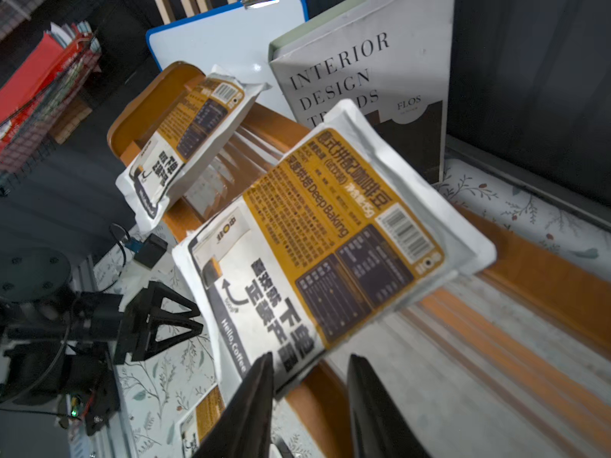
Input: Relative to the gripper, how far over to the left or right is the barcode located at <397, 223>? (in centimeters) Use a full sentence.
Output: Measured sideways from the fingers, the position of the barcode located at <397, 223> is 3.0 centimeters right.
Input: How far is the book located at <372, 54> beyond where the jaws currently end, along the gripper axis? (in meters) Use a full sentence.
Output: The remaining forward travel before the fingers are even with the book located at <372, 54> is 0.230 meters.
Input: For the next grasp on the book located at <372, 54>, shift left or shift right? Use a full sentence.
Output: Horizontally, the book located at <372, 54> is offset from the gripper to the right.
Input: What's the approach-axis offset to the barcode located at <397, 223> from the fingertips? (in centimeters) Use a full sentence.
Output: The along-axis distance from the fingertips to the barcode located at <397, 223> works out to 2.1 centimeters.
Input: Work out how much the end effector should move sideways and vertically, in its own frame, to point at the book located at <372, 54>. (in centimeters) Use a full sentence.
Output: In gripper coordinates, pointing the fingers straight at the book located at <372, 54> calls for a shift of 5.4 centimeters right and 11.5 centimeters up.
